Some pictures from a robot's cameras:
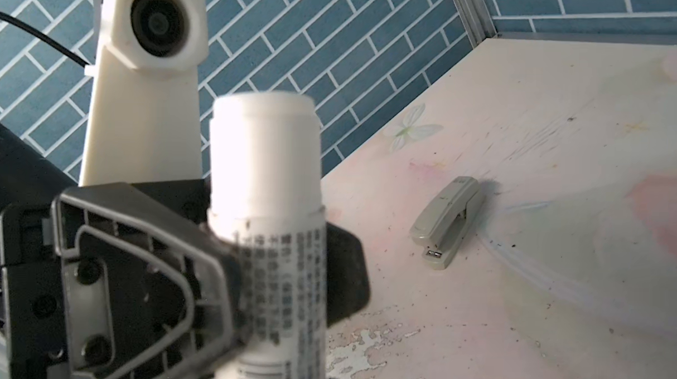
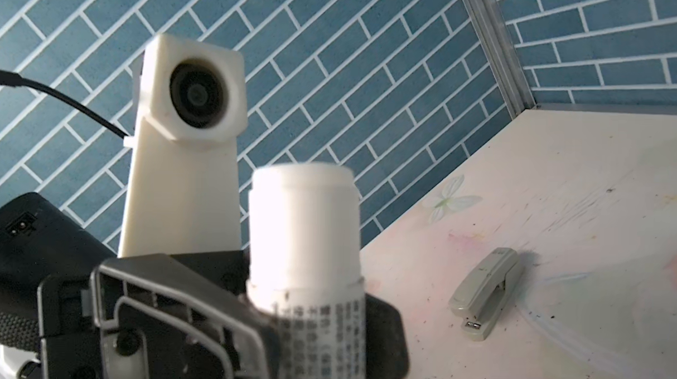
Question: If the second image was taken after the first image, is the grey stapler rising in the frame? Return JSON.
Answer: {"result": "no"}

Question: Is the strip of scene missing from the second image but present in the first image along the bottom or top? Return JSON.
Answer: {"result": "bottom"}

